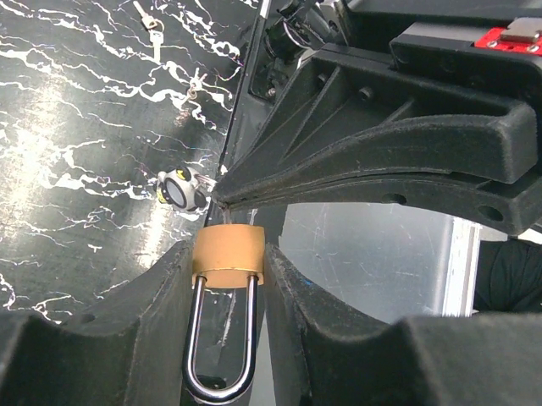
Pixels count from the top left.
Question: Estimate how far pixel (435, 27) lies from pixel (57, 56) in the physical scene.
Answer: 45.3 centimetres

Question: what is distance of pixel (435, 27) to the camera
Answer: 11.7 centimetres

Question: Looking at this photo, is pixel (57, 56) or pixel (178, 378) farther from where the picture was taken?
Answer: pixel (57, 56)

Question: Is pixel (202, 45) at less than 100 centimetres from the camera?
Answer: yep

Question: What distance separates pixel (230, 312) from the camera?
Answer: 51.1 centimetres

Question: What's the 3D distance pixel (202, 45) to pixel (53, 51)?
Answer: 19.9 centimetres

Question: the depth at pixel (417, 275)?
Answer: 70.6 centimetres

